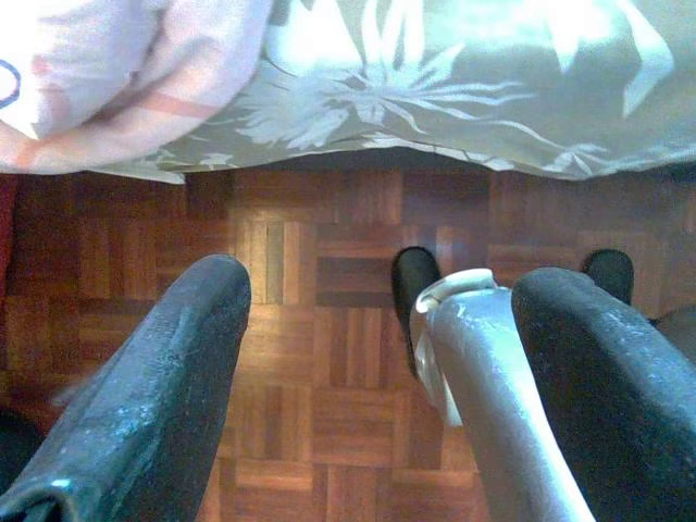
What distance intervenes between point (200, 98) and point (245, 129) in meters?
0.091

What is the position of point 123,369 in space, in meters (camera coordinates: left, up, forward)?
(0.032, -0.015, 0.061)

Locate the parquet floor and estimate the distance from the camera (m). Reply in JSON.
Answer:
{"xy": [327, 327], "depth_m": 0.684}

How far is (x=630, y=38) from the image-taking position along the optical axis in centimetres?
23.1

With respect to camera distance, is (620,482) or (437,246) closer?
(620,482)

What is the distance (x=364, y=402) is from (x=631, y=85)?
0.566 meters

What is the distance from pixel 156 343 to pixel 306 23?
22.5cm

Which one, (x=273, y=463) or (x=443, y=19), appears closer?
(x=443, y=19)

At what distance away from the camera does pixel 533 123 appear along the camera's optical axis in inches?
11.62

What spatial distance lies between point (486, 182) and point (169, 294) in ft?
2.020

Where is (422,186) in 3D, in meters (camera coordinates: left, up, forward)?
(-0.110, 0.110, 0.645)

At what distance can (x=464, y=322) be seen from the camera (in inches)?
9.95

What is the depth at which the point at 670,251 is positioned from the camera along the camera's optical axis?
0.625 meters

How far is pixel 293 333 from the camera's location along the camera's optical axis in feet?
2.264

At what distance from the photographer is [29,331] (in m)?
0.729

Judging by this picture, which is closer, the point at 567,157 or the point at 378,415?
the point at 567,157

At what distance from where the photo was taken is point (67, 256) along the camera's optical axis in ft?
2.322

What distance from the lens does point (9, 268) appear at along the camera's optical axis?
0.717 m
